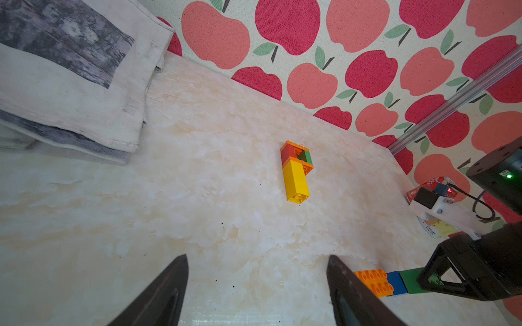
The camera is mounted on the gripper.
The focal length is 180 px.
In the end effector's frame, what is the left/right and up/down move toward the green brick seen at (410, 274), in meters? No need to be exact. It's 0.25 meters to the right and 0.21 meters down.
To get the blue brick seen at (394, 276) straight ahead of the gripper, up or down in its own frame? In gripper coordinates, the vertical direction toward the blue brick seen at (394, 276) is down.
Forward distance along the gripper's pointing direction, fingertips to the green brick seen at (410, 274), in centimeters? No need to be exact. I'd say 13 centimeters.
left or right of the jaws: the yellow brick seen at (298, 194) Right for the yellow brick seen at (298, 194).
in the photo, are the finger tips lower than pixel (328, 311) No.
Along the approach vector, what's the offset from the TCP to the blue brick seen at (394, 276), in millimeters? Still 138 millimeters.
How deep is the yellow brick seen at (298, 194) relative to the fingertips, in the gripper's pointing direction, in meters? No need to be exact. It's 0.22 meters.
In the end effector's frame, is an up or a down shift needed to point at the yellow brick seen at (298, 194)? Move the gripper down.
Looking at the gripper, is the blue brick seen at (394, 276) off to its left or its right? Right, that's it.
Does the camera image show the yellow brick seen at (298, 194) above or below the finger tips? The yellow brick seen at (298, 194) appears above the finger tips in the camera image.
